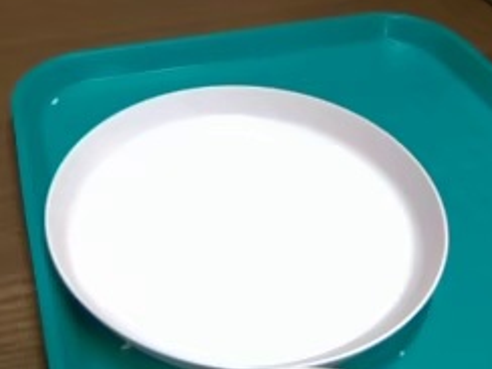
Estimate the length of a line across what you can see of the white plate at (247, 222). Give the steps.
True span ≈ 18.1 cm
Opposite edges: (47, 230), (446, 230)
Apparent span = 446 - 47 = 399 px
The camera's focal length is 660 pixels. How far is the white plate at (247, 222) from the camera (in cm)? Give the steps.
Distance from the camera = focal length × true span / apparent span = 660 × 18.1 / 399 = 29.9 cm
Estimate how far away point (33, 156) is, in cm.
34.9
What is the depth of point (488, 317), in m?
0.288
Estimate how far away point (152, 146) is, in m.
0.355
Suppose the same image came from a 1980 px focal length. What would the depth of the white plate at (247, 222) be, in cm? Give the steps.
Distance from the camera = focal length × true span / apparent span = 1980 × 18.1 / 399 = 89.8 cm
